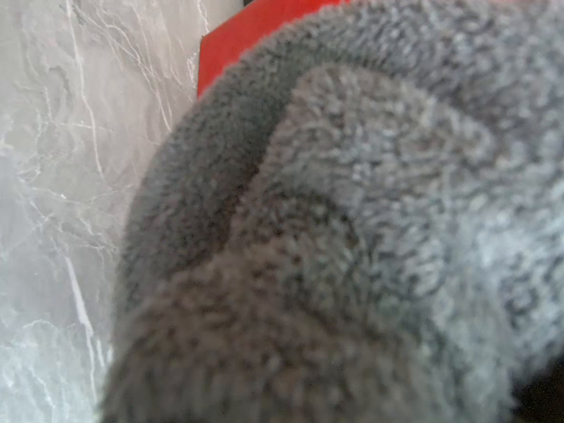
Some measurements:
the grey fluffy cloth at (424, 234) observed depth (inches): 2.3
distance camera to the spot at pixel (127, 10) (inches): 6.8
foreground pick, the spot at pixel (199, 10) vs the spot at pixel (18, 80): spot at pixel (18, 80)
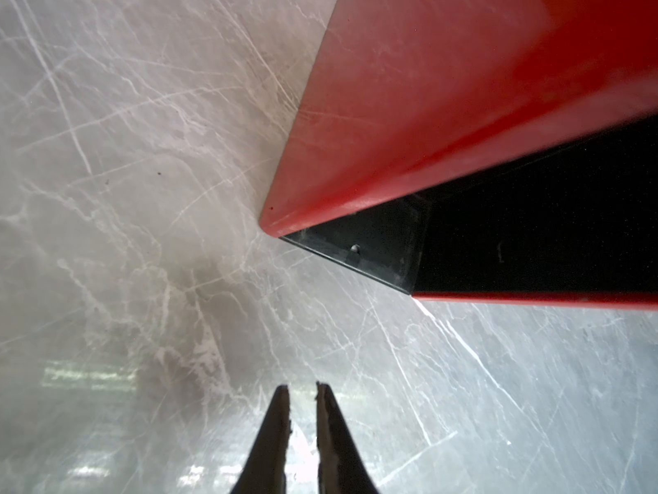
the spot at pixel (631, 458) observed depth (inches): 9.6
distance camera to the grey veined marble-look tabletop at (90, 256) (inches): 4.2
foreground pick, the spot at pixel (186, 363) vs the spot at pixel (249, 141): spot at pixel (186, 363)
